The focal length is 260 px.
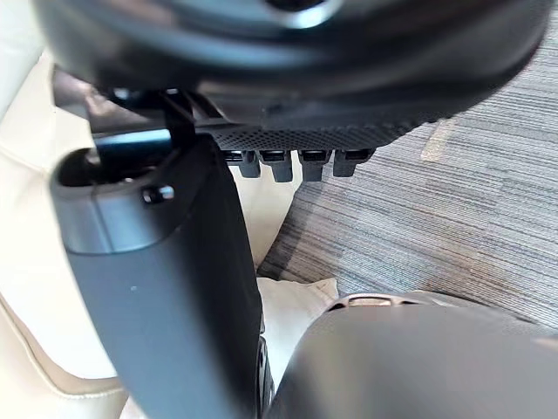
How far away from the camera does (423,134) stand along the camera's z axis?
608mm

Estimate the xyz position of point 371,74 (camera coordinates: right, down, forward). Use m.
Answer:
(0.016, -0.025, 0.047)

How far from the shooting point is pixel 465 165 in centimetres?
55.7

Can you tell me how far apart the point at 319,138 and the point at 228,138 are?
28mm

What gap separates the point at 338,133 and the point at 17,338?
0.499 meters

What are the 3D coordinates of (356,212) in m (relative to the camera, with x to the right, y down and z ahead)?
(0.170, -0.002, 0.620)

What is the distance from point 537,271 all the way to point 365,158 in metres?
0.561

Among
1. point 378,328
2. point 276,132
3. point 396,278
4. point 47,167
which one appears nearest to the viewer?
point 276,132

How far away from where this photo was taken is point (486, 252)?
50.2cm

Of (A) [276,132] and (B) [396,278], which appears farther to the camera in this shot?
(B) [396,278]

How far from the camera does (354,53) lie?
44 millimetres

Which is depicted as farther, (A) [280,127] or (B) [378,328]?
(B) [378,328]

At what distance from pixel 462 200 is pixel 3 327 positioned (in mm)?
804

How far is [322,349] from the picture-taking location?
0.105 metres

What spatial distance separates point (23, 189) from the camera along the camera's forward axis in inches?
16.88

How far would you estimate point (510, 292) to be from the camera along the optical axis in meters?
0.472

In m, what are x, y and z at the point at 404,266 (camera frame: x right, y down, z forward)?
(0.250, 0.111, 0.550)

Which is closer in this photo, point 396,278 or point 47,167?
point 47,167

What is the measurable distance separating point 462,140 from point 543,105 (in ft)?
0.538

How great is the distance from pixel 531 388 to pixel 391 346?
0.042 meters

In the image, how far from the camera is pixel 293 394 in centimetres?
9.0

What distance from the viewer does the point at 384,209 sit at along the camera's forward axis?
59.6cm

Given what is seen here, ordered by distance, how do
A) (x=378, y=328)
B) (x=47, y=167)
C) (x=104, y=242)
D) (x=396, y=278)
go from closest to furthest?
(x=104, y=242) → (x=378, y=328) → (x=47, y=167) → (x=396, y=278)
